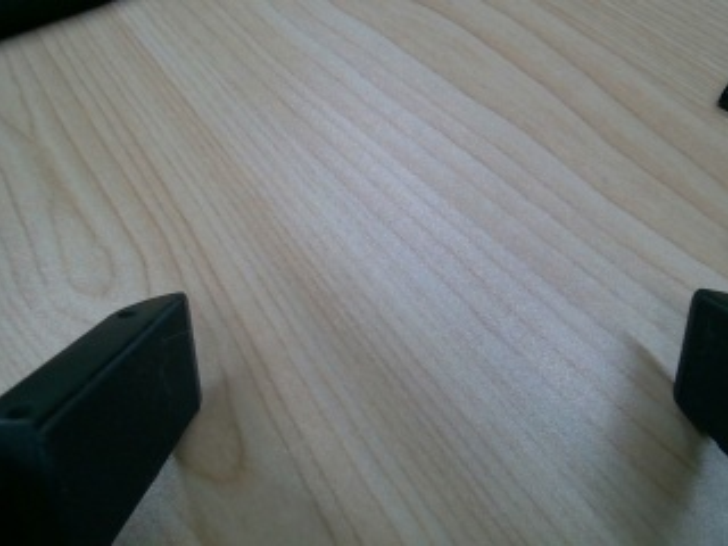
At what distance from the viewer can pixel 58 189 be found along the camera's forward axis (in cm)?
12.3

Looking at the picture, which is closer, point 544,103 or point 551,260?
point 551,260

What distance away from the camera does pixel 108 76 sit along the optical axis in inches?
5.56

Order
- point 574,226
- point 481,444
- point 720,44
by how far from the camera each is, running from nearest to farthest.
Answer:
1. point 481,444
2. point 574,226
3. point 720,44

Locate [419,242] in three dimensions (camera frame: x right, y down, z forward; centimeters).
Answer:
(1.3, -0.7, 11.2)

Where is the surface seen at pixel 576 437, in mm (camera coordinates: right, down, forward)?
(40, 31, 91)

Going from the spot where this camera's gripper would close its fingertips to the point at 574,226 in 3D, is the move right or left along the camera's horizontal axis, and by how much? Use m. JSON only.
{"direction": "right", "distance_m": 0.034}

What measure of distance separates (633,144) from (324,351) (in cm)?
9.3

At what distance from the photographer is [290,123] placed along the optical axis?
0.426 ft

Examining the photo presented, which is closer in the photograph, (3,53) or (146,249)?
(146,249)

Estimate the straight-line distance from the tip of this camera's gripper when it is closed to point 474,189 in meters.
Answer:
0.030

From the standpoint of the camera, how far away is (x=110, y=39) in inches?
5.83

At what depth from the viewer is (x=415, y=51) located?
0.462 ft

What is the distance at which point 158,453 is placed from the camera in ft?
0.239

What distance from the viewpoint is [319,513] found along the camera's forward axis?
88mm

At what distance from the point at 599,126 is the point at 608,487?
3.46 inches

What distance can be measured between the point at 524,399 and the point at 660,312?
36 mm

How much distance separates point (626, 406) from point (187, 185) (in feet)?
0.357

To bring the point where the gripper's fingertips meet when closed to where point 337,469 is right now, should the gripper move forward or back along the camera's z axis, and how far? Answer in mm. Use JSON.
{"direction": "back", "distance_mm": 21}

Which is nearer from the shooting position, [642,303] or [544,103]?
[642,303]

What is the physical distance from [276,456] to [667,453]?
0.239 ft

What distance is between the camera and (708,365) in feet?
0.242

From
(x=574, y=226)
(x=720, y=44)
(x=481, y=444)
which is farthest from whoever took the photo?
(x=720, y=44)

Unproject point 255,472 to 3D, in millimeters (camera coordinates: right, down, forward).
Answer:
(-20, 36, 91)

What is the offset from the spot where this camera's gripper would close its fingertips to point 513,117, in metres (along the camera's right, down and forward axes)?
(0.024, -0.047, 0.016)

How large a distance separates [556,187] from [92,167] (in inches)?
4.51

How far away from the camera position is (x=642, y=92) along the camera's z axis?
0.426 ft
